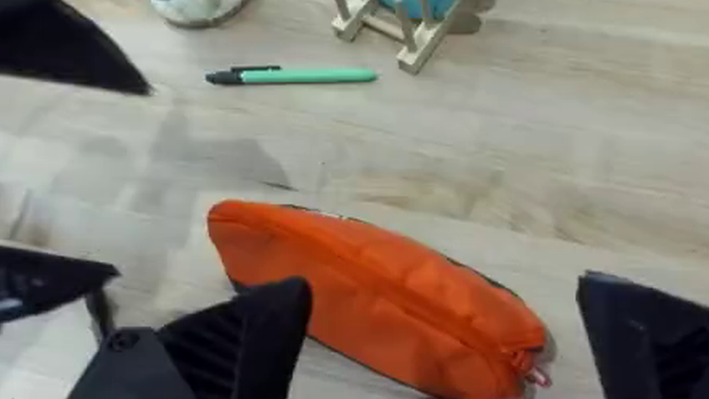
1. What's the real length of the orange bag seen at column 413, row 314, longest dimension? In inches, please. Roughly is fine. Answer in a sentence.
The estimate for the length of the orange bag seen at column 413, row 314 is 9 in.
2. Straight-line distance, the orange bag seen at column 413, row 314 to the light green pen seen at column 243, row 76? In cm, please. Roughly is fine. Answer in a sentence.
The orange bag seen at column 413, row 314 and the light green pen seen at column 243, row 76 sit about 28 cm from each other.
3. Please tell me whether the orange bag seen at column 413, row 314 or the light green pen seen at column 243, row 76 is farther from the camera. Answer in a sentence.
Given the orange bag seen at column 413, row 314 and the light green pen seen at column 243, row 76, the farther one from the lens is the light green pen.
